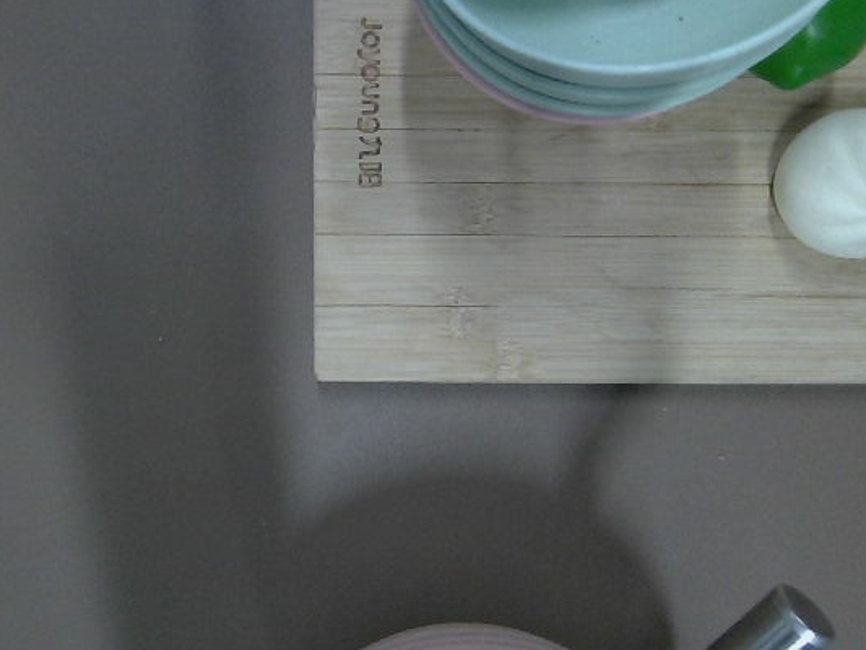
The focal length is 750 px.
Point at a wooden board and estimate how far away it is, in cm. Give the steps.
Position in the image: (530, 265)
Edges: (314, 155), (777, 155)
Size in pixels = 777 - 314 = 463 px
Physical size ≈ 19.9 cm
Depth = focal length * physical size / size in pixels = 750 * 19.9 / 463 = 32.2 cm
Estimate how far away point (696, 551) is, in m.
0.341
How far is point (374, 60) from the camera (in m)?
0.321
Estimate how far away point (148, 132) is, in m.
0.334
